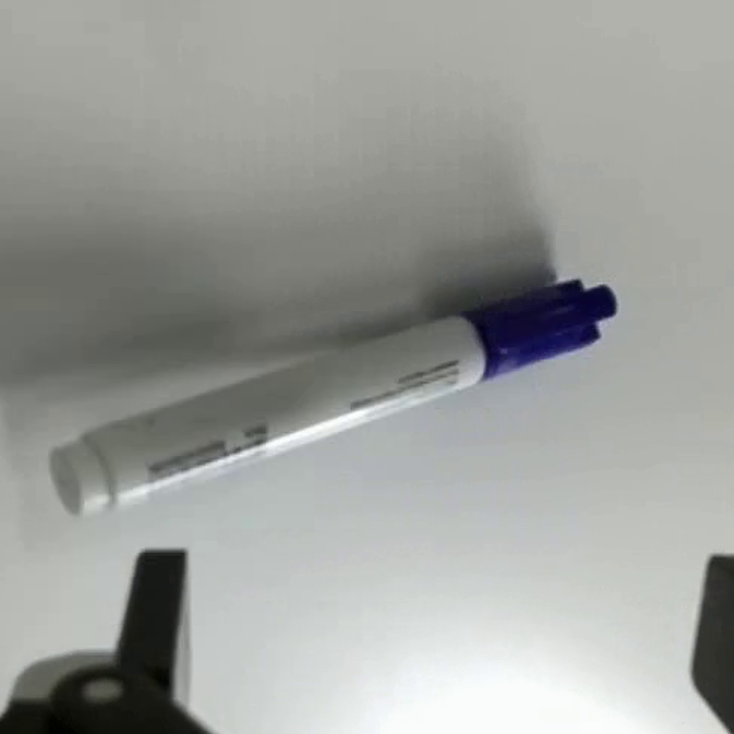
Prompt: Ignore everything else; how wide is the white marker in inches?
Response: 0.6 in

